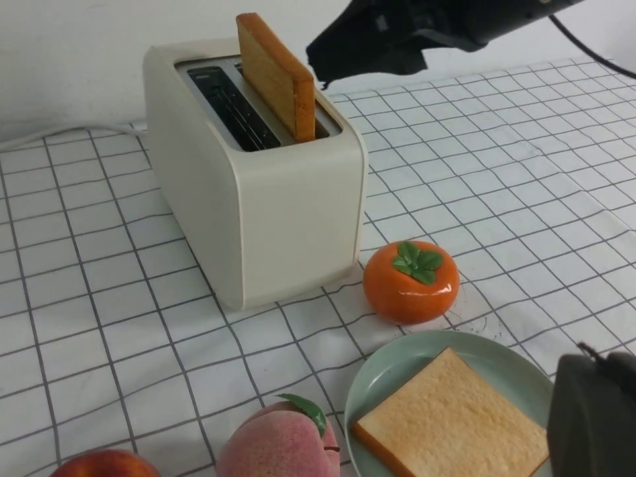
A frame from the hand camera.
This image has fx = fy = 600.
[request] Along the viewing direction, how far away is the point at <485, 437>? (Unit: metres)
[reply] approx. 0.425 metres
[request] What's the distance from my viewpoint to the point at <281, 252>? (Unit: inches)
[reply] approx. 19.0 inches
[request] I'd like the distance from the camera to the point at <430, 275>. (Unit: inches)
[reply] approx. 20.2 inches
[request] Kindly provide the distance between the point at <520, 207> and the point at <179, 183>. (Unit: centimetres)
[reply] approx. 38.9 centimetres
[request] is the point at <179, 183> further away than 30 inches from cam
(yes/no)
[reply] no
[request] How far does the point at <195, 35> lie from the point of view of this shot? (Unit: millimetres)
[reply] approx. 717 millimetres
